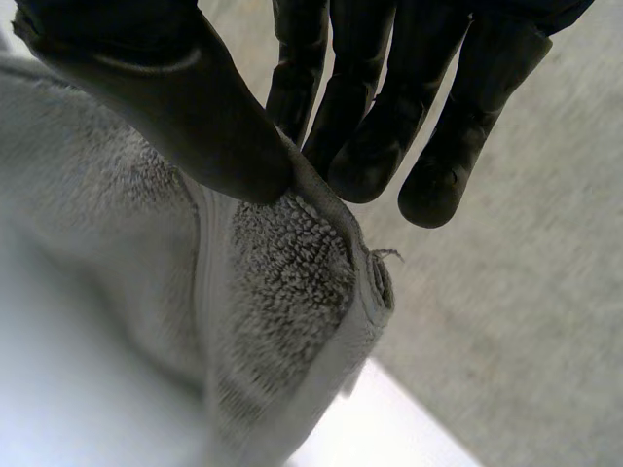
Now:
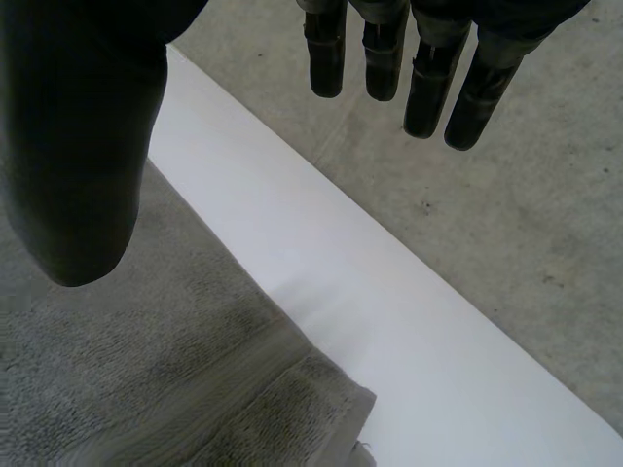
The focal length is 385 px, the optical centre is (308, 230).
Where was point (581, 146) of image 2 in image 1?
[489, 264]
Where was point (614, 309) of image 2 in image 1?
[524, 404]
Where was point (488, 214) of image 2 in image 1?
[420, 315]
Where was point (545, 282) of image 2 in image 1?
[469, 377]
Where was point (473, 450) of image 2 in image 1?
out of view
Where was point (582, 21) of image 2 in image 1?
[482, 170]
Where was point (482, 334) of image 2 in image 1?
[415, 425]
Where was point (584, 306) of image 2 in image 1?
[501, 401]
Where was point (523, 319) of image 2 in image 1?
[453, 410]
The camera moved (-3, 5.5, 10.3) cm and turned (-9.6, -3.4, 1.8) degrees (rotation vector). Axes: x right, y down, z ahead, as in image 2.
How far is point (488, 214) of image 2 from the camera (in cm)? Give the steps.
Match in image 1: (420, 315)
Lens distortion: small
Corrected for the turn = (420, 315) rotated by (9.6, 3.4, -1.8) degrees = (444, 246)
Parallax in x = 444 - 488 = -44 px
Pixels from centre = 444 - 308 = 136 px
Depth = (focal length * move right - pixels from centre * move ahead) / parallax = (385 * (-3) - 136 * 10.3) / (-44) = (-1155 - 1400.8) / (-44) = -2555.8 / (-44) = 58.1 cm
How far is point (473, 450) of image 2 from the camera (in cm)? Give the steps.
Match in image 1: out of view, so can't triangulate
Estimated depth: about 34.4 cm
